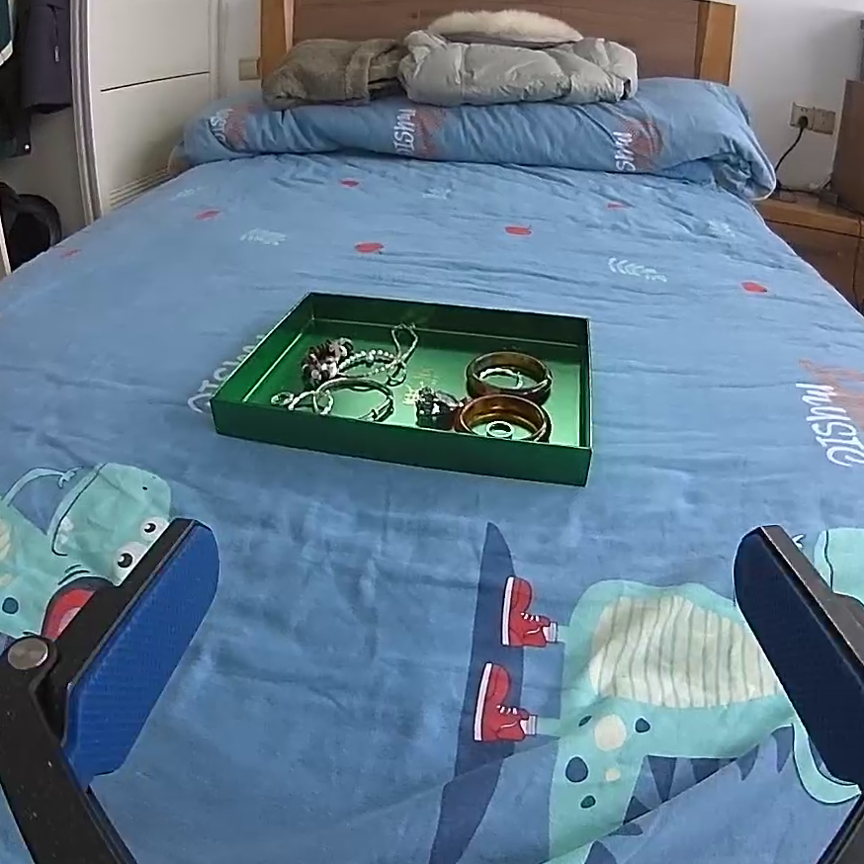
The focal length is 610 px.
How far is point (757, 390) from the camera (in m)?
0.563
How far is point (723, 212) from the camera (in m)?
1.259
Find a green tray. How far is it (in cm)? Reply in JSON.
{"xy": [455, 335], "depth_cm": 62.8}
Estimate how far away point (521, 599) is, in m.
0.343
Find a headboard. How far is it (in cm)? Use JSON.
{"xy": [674, 36], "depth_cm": 167.9}
